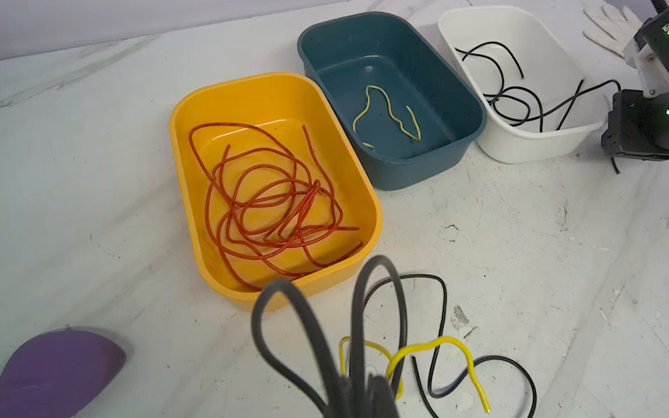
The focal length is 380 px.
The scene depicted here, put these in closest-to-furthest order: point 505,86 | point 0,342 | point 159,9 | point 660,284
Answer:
point 0,342 < point 660,284 < point 505,86 < point 159,9

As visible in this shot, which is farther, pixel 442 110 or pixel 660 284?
pixel 442 110

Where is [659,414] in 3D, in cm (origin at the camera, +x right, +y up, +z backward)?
(28.4, -16.7, -32.3)

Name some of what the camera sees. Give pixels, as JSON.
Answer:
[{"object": "black cable", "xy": [263, 314]}]

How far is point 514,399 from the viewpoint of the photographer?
329 mm

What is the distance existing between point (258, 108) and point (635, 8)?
78.2 centimetres

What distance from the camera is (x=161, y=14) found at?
59.6 cm

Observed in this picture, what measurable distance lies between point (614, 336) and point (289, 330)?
312mm

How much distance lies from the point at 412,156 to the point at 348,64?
174mm

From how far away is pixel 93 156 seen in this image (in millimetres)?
457

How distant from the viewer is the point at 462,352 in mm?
349

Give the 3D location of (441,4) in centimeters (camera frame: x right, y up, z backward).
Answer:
(19.4, 34.6, -65.5)

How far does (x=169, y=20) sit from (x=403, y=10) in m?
0.38

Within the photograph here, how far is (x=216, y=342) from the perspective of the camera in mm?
353

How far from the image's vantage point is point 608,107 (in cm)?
45.2

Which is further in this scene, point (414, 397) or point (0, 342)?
point (0, 342)

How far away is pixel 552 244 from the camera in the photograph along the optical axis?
0.41 meters

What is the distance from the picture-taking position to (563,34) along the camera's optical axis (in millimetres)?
622
